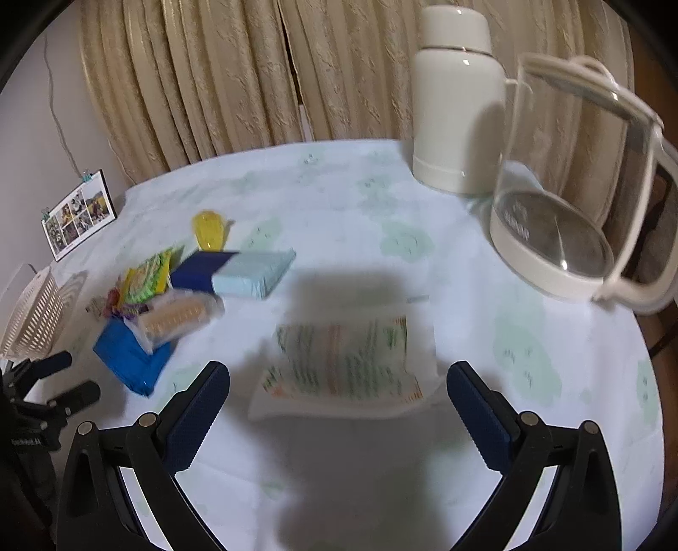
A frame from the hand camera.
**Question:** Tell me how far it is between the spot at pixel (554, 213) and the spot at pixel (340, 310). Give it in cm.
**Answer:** 23.7 cm

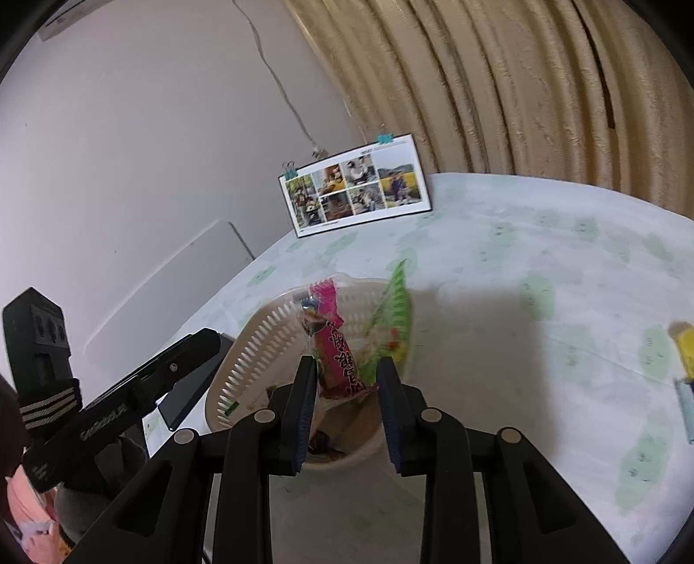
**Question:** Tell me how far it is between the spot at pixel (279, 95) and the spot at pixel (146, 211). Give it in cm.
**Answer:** 69.5 cm

